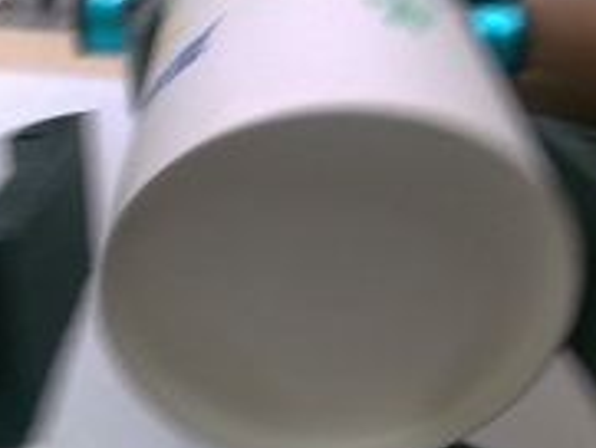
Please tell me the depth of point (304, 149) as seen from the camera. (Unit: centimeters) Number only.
7.0
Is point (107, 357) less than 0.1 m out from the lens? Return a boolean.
False
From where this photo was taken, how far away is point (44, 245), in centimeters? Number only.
7.9
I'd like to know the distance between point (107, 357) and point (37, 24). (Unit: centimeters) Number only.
198.6
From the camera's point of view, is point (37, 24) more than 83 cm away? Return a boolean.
True
